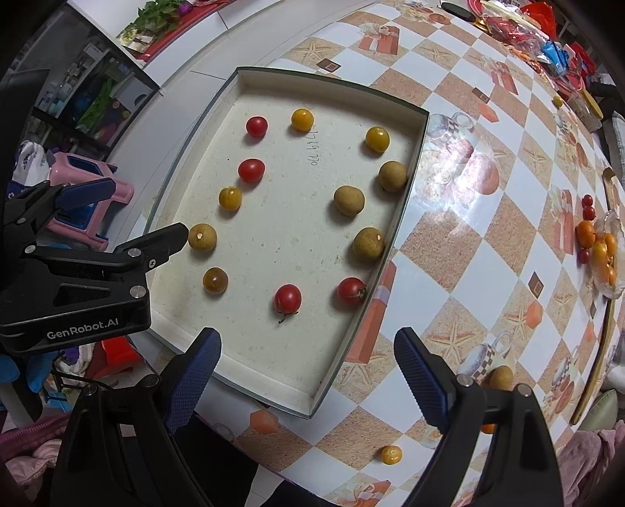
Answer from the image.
* **depth of the yellow tomato located at (391, 454):** 170 millimetres
* **the point at (452, 404) distance to camera:** 61 millimetres
* **the point at (471, 385) vs the point at (505, 298) closest:** The point at (471, 385)
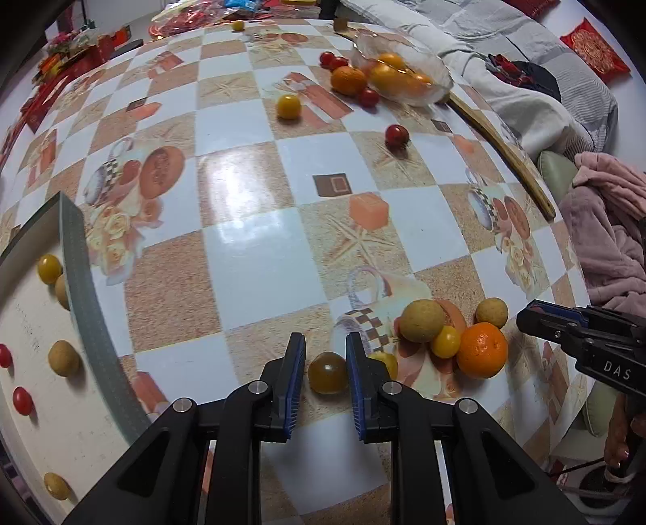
* **depth of the dark yellow cherry tomato located at (327, 372):** 116 millimetres
* **the small yellow tomato located at (445, 341) distance to camera:** 139 millimetres
* **the point at (468, 171) vs the tan longan located at (421, 320) closest:** The tan longan located at (421, 320)
